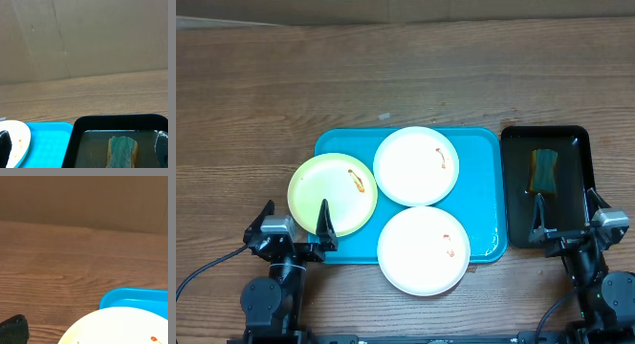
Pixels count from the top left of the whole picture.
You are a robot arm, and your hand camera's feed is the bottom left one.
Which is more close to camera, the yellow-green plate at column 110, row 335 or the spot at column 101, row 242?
the yellow-green plate at column 110, row 335
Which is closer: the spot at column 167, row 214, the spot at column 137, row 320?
the spot at column 137, row 320
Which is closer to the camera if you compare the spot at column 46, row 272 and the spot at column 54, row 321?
the spot at column 54, row 321
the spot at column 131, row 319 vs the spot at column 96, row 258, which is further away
the spot at column 96, row 258
